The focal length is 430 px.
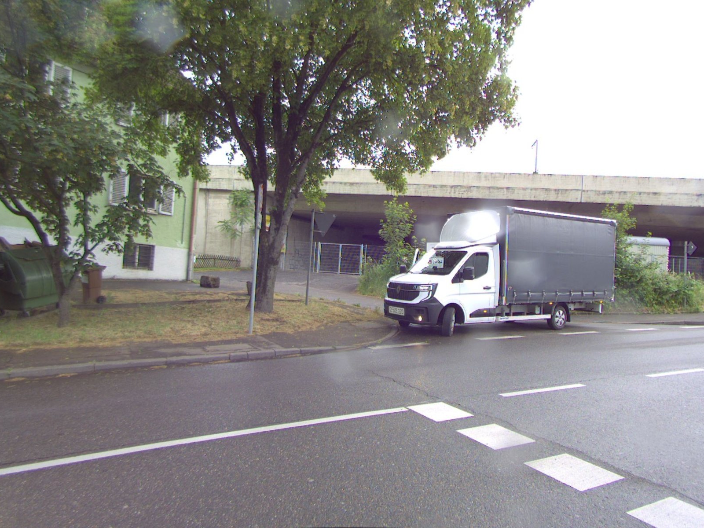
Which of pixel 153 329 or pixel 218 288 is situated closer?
pixel 153 329

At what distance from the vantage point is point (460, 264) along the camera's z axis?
1076 centimetres

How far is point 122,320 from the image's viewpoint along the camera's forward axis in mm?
9312

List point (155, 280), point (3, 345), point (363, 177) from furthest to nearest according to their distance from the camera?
point (363, 177) → point (155, 280) → point (3, 345)

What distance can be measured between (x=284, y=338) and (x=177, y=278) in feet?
34.7

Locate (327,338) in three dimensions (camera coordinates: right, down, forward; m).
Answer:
(-0.51, 1.48, 8.89)

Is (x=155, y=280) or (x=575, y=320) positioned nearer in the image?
(x=575, y=320)

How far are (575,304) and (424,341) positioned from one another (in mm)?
7517

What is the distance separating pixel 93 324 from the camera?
8.92 m

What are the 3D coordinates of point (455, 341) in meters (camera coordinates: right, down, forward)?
(2.58, 1.87, 10.84)

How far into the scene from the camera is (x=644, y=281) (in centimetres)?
1830

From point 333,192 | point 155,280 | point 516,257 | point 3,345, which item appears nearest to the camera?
point 3,345

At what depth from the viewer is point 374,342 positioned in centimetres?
922

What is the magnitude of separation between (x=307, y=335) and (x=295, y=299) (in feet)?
13.7

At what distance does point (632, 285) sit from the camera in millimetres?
18036

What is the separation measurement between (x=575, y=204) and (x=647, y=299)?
14383mm

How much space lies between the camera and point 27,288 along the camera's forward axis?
28.9 ft

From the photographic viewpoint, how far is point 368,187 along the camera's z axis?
30.7 metres

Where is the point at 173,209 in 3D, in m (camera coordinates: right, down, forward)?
(-7.30, -2.13, 17.64)

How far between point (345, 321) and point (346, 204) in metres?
23.0

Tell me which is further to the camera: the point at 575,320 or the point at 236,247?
the point at 236,247

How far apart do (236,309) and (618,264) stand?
52.6 feet

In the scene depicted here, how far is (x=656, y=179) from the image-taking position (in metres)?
28.1
